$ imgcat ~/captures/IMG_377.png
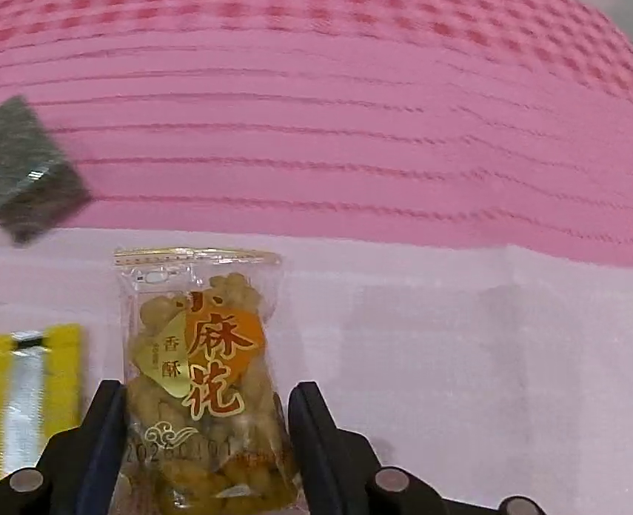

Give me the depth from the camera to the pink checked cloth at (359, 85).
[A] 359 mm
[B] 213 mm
B
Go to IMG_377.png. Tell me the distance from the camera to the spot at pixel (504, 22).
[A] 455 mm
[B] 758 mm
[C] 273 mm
C
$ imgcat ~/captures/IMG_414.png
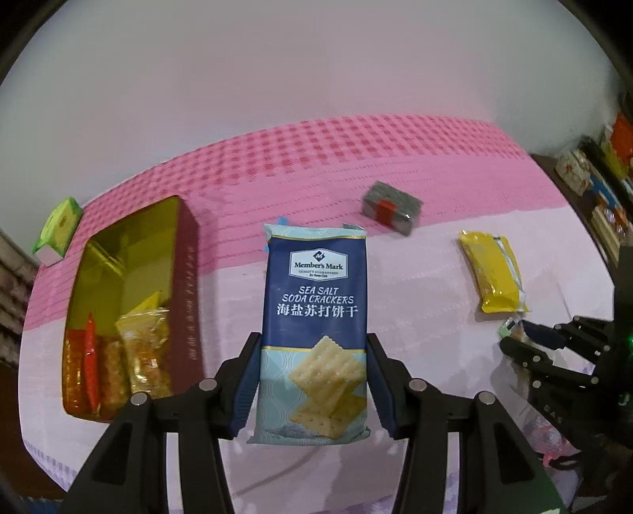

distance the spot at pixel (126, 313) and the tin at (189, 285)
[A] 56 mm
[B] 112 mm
B
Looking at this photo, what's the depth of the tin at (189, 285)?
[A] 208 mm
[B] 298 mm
A
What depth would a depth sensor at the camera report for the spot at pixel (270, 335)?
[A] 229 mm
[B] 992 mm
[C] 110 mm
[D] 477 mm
C
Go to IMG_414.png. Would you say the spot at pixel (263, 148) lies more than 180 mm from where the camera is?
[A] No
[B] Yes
B
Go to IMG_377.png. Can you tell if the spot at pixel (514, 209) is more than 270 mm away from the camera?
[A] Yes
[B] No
B
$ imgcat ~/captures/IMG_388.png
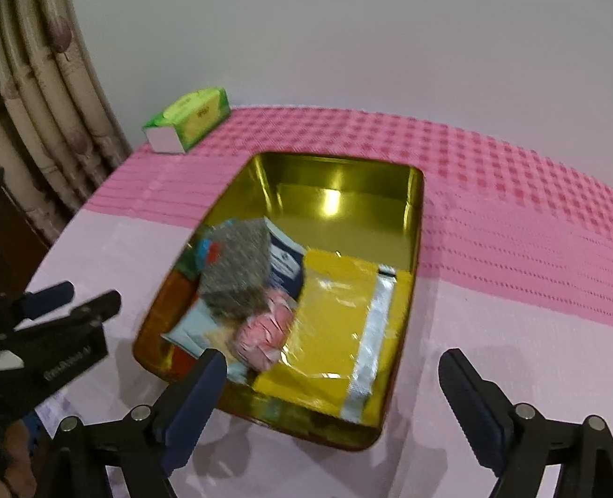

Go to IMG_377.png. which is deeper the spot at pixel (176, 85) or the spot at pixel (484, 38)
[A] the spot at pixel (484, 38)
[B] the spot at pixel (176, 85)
A
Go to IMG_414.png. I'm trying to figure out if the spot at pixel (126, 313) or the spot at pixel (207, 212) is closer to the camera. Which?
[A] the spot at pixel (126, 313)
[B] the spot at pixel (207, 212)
A
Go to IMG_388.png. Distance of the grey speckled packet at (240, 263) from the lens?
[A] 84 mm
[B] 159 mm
B
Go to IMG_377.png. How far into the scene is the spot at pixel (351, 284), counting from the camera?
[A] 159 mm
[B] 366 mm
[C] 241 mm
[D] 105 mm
A
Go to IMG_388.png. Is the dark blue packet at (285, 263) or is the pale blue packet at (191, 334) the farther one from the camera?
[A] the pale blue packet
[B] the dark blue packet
B
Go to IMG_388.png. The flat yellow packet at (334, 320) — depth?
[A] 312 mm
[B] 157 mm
B
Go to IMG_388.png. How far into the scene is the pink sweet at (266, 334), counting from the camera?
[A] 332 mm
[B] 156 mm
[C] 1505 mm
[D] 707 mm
B
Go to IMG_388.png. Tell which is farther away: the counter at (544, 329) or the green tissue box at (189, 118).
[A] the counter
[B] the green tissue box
B
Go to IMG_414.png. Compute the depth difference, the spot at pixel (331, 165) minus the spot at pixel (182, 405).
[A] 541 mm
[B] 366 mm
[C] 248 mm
C
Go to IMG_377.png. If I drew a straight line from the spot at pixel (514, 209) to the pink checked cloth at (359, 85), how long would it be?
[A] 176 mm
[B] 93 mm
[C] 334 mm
B
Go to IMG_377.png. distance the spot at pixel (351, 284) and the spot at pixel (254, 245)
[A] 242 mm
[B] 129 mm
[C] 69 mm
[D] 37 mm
D
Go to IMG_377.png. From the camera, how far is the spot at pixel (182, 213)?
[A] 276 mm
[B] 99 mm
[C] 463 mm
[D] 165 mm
D
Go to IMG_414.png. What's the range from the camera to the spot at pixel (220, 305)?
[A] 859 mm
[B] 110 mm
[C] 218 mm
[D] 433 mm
C
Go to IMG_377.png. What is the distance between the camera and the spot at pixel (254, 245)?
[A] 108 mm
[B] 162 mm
B
